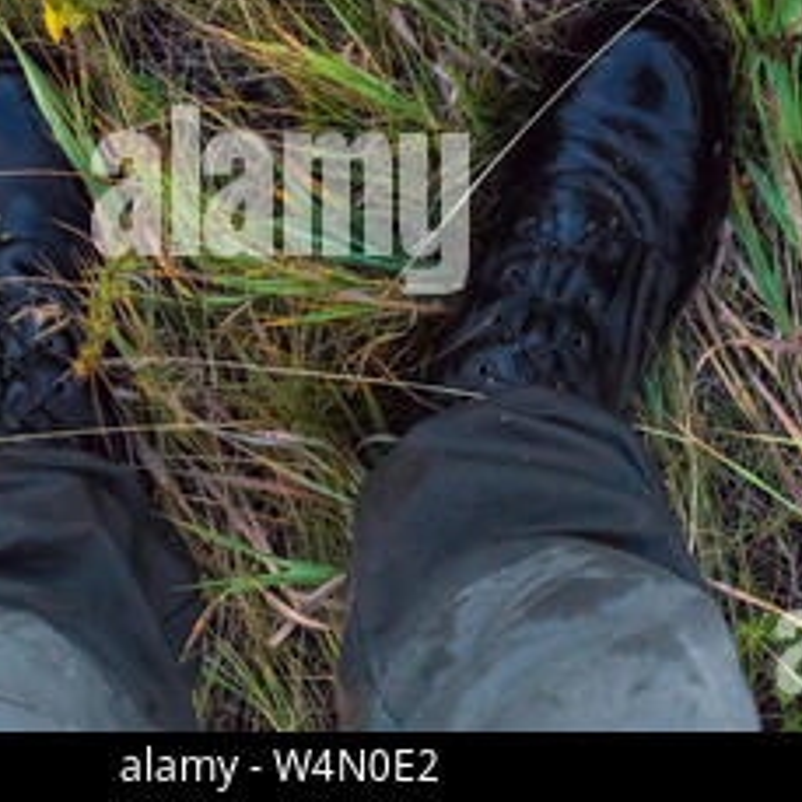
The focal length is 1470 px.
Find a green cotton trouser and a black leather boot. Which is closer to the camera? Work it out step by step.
Green cotton trouser: pixel (429, 628), depth ≈ 59.6 cm
Black leather boot: pixel (604, 222), depth ≈ 74.1 cm
Compare the depths: 59.6 < 74.1
Closer: green cotton trouser
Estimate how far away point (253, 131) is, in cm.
71.8
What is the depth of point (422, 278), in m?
0.727
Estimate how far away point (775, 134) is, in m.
0.701
